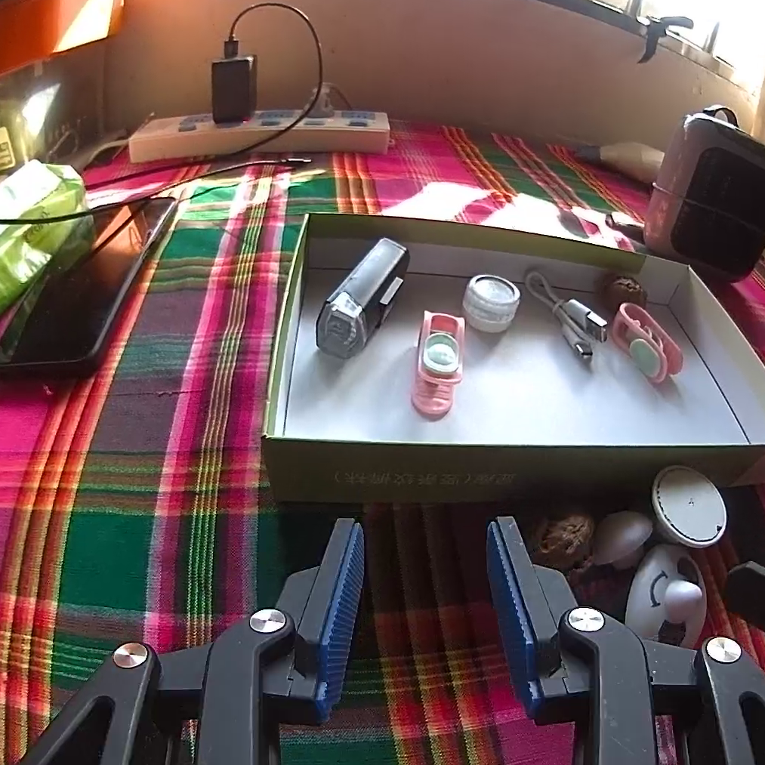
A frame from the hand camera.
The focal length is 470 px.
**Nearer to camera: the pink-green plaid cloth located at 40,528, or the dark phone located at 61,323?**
the pink-green plaid cloth

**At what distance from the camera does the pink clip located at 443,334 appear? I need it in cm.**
19.7 centimetres

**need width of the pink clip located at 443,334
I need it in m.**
0.018 metres

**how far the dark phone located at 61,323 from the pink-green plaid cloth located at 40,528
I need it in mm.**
109 millimetres

